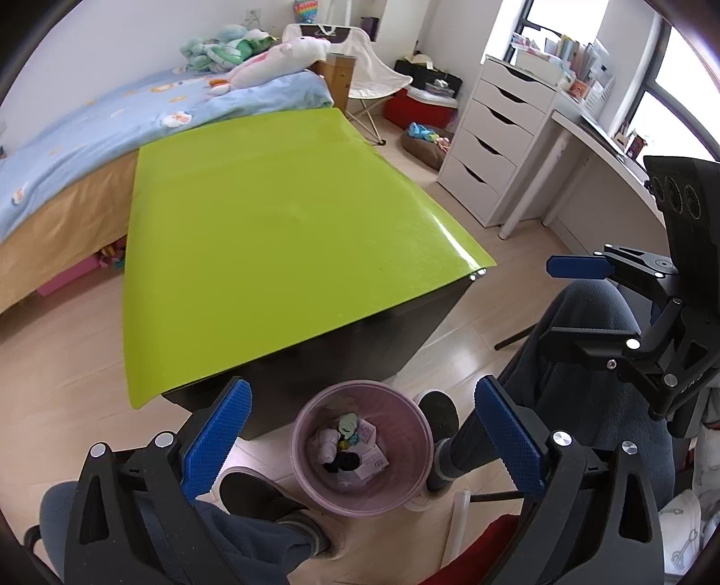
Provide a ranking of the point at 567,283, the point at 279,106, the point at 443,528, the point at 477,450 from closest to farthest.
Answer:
the point at 477,450 < the point at 443,528 < the point at 279,106 < the point at 567,283

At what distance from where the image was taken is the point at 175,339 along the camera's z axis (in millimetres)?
213

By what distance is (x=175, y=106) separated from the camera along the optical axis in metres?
0.473

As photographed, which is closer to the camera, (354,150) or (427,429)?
(427,429)

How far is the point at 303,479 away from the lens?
310mm

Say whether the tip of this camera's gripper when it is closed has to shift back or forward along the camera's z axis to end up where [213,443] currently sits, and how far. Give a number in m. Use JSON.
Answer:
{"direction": "back", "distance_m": 0.058}

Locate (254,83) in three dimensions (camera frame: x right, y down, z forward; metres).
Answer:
(-0.290, -0.590, 0.519)

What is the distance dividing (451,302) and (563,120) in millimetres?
829

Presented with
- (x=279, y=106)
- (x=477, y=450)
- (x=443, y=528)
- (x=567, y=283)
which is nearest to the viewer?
(x=477, y=450)

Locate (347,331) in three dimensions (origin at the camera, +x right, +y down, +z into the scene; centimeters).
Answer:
(-1.6, 2.6, 27.3)

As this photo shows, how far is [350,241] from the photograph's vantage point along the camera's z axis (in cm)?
32.0

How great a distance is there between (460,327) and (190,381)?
0.712 metres

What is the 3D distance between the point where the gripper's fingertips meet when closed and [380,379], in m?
0.485

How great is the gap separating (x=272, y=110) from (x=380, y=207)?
44.6 cm

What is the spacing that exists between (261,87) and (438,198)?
0.860 meters

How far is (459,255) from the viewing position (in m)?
0.348

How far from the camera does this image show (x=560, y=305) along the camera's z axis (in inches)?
10.55

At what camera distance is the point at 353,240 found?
32.2 centimetres

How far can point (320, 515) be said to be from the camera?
40.0 cm

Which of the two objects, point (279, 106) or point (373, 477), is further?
point (279, 106)

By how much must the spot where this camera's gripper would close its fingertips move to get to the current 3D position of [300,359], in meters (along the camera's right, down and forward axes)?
(-0.063, 0.021, 0.143)

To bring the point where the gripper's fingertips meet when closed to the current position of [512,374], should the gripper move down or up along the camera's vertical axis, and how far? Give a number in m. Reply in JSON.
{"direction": "down", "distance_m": 0.052}

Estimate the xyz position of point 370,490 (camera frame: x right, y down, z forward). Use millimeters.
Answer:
(13, 346, 435)

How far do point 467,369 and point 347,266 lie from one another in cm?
53.8

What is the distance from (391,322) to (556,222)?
145.3 centimetres

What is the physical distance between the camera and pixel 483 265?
34.6cm
